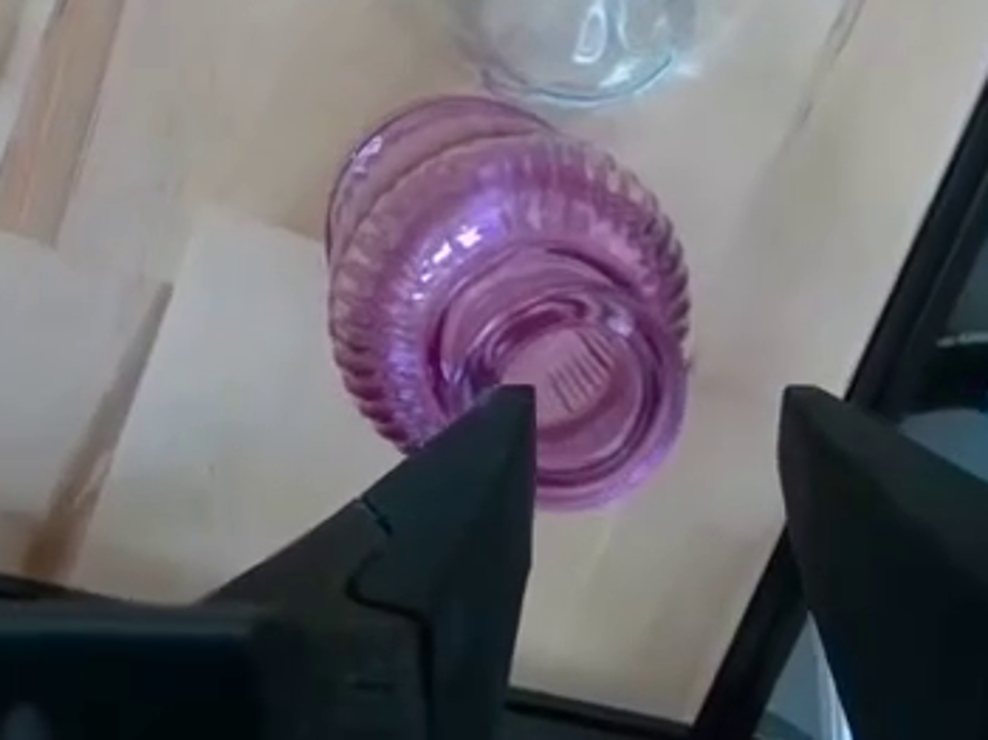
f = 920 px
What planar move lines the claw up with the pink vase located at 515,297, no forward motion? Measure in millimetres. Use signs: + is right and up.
(-21, 7)
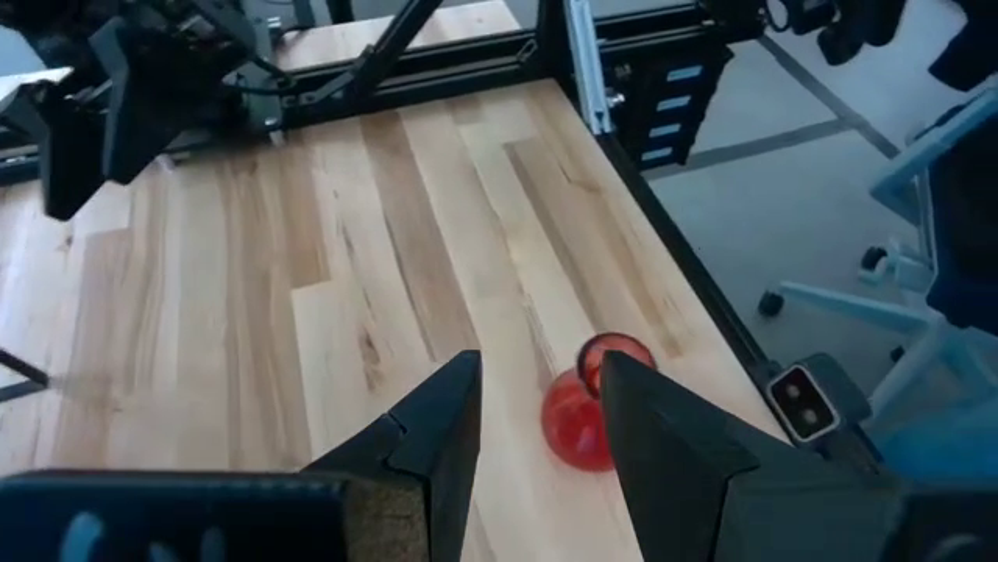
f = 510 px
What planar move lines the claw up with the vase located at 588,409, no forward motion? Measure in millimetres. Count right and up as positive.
(41, -117)
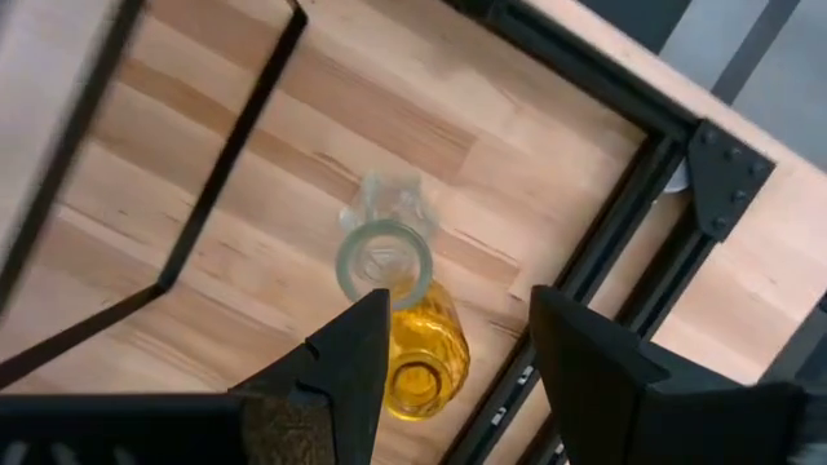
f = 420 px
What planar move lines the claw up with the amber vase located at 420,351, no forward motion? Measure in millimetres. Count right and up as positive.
(-11, -76)
